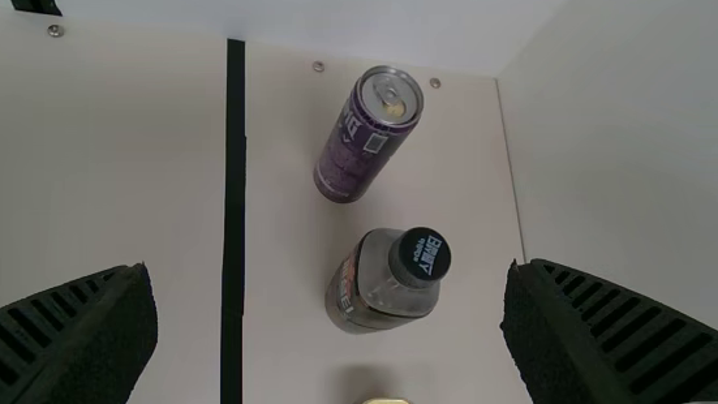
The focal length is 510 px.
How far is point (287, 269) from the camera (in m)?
0.482
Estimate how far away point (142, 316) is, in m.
0.108
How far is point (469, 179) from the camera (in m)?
0.578
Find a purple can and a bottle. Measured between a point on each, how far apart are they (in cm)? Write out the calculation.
Purple can: at (385, 103), depth ≈ 39.0 cm
Bottle: at (385, 286), depth ≈ 36.1 cm
Difference across the image ≈ 13.6 cm
Depth difference = 39.0 - 36.1 = 2.9 cm
Straight-line distance = √(difference across the image² + depth difference²) = √(13.6² + 2.9²) = 13.9 cm
